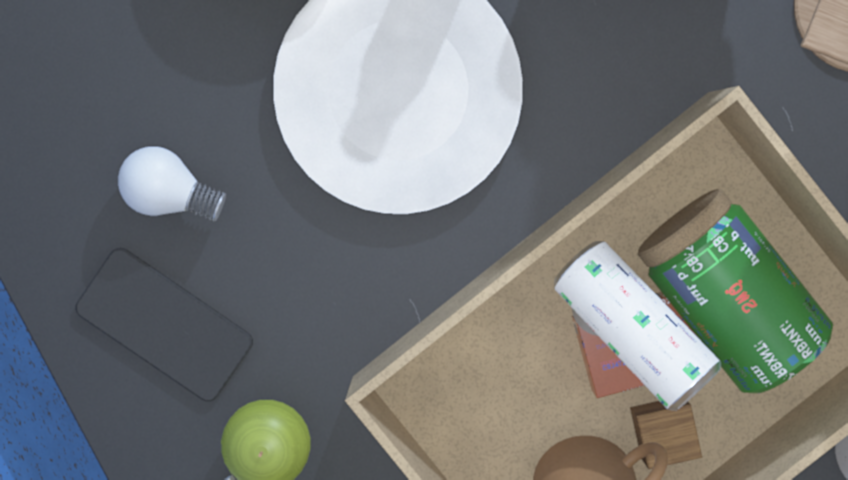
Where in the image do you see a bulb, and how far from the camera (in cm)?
(165, 185), 117.5 cm

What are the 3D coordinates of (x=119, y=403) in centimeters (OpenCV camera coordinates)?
(-25.7, 13.8, 123.8)

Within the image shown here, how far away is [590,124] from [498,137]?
0.080m

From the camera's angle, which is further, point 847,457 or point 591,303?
point 847,457

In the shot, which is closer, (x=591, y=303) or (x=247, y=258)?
(x=591, y=303)

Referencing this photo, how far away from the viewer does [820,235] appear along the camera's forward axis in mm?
1189

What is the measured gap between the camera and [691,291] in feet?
3.663

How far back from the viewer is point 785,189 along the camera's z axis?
3.876 ft

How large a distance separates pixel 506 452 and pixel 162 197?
1.169 ft

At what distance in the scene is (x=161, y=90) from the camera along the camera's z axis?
4.008 feet

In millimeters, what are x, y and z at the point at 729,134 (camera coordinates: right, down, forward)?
(254, -88, 1220)

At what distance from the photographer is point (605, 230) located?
122.5cm

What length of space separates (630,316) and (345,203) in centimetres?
27.3

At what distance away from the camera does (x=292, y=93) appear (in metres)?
1.207

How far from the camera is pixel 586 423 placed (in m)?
1.235

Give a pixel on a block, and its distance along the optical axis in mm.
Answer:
(667, 431), 1190 mm

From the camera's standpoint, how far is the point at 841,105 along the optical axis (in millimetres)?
1221

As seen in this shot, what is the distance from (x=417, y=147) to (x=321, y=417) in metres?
0.241
